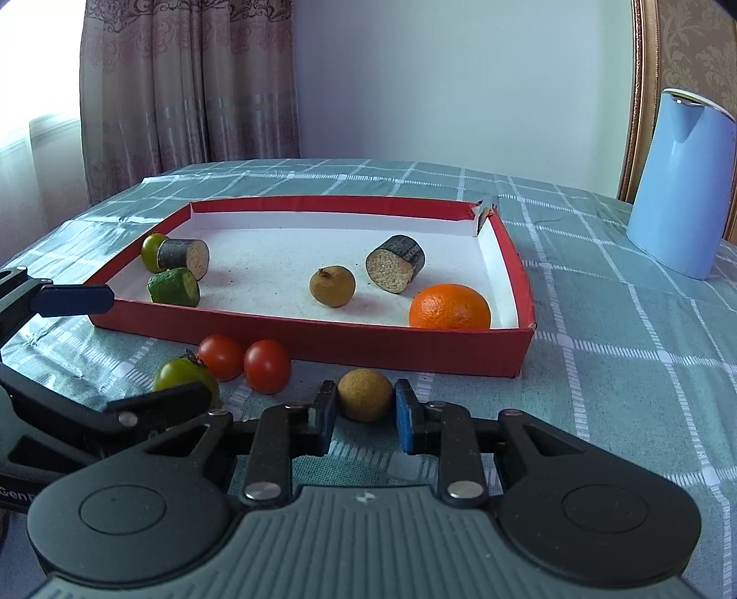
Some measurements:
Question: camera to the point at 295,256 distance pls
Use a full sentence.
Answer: Along the camera's viewing axis, the point at 295,256 is 0.293 m out.

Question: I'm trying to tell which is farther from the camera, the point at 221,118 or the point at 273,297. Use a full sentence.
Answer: Between the point at 221,118 and the point at 273,297, the more distant from the lens is the point at 221,118.

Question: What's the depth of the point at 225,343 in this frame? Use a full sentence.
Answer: From the look of it, the point at 225,343 is 0.176 m from the camera.

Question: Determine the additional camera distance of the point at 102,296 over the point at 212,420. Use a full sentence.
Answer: Along the optical axis, the point at 102,296 is offset behind the point at 212,420 by 0.084 m.

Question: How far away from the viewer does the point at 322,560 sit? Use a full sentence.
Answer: The camera sees the point at 322,560 at a depth of 0.040 m.

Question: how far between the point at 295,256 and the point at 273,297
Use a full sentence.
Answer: The straight-line distance between the point at 295,256 and the point at 273,297 is 0.061 m.

